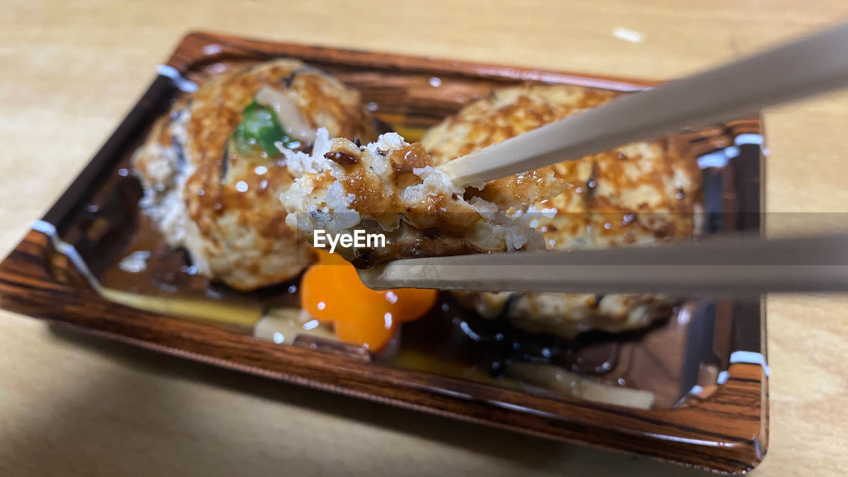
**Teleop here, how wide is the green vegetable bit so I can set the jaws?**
1.7 cm

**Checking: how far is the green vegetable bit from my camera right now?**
16.0 cm

